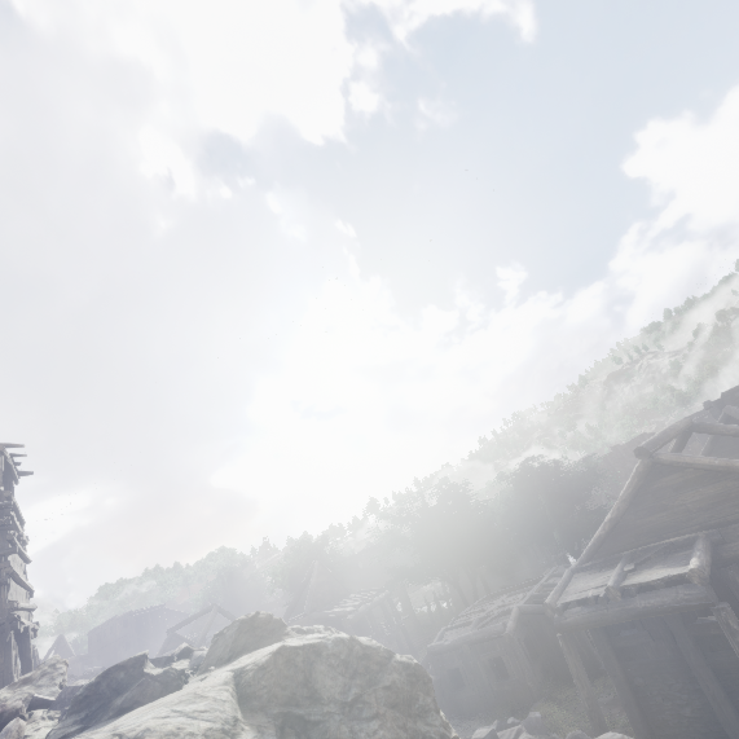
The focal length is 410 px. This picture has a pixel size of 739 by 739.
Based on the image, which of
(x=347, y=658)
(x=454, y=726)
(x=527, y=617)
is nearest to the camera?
(x=347, y=658)

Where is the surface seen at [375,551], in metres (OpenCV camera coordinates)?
(0.69, 22.03, 49.50)

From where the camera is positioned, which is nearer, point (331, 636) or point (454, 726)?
point (331, 636)

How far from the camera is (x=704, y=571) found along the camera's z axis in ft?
35.0

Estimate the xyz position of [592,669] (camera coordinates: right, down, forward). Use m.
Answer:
(10.02, 13.62, 18.90)

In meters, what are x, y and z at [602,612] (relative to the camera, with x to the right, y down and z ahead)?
(6.77, 7.14, 12.23)

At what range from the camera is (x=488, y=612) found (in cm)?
2257

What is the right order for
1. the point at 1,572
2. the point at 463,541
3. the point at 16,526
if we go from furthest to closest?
the point at 463,541 > the point at 16,526 > the point at 1,572

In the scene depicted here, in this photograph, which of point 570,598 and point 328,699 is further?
point 570,598

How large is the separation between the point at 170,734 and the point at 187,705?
2.41ft

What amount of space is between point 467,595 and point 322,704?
44759 mm

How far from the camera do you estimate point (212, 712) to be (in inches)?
182

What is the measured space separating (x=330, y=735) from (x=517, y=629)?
18252 millimetres

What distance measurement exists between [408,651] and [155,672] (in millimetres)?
35520

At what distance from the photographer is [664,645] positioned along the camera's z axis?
12.8m

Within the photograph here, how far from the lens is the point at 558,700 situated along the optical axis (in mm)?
17643

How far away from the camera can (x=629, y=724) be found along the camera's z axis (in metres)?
14.1

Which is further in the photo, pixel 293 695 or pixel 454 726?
pixel 454 726

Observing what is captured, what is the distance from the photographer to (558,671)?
770 inches

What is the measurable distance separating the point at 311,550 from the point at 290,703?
139 ft

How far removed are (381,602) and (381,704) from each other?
30.4m

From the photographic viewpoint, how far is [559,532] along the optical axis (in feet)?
97.1

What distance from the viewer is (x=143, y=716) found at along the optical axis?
4578mm
